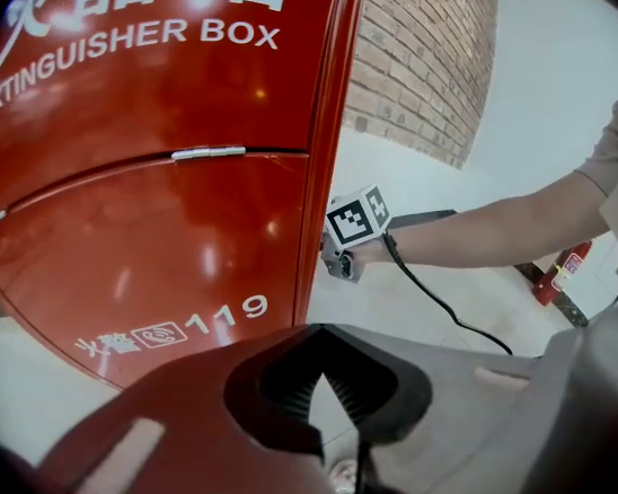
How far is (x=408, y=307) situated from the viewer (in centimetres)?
39.1

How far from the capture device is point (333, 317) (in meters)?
0.354

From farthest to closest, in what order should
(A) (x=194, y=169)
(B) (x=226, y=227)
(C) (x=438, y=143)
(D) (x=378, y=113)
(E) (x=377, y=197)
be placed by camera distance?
1. (C) (x=438, y=143)
2. (D) (x=378, y=113)
3. (E) (x=377, y=197)
4. (B) (x=226, y=227)
5. (A) (x=194, y=169)

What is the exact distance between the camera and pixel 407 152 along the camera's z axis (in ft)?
1.647

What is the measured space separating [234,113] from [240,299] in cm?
14.2

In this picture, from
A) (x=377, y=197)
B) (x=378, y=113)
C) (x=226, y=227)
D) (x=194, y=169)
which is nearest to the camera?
(x=194, y=169)

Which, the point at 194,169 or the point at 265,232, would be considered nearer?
the point at 194,169

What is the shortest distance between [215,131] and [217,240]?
0.066 metres

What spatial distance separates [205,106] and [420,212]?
0.871m

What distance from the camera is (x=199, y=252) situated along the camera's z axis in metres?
0.104

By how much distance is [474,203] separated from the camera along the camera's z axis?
0.820 metres

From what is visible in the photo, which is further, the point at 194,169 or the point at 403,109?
the point at 403,109

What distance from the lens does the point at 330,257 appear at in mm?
269

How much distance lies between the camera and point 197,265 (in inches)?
4.28

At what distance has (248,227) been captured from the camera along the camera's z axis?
11.2 centimetres

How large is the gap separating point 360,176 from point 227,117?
0.452 metres

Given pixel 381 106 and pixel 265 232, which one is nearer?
pixel 265 232

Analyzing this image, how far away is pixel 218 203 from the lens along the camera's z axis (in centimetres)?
9.3

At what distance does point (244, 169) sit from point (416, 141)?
2.243 feet

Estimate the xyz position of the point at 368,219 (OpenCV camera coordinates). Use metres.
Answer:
(0.079, -0.037, 0.217)

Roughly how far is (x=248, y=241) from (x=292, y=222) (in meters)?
0.035

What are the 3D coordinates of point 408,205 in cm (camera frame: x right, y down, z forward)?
(41.6, -17.1, 63.5)

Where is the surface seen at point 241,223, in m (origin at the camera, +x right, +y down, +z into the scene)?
(-0.044, -0.015, 0.108)
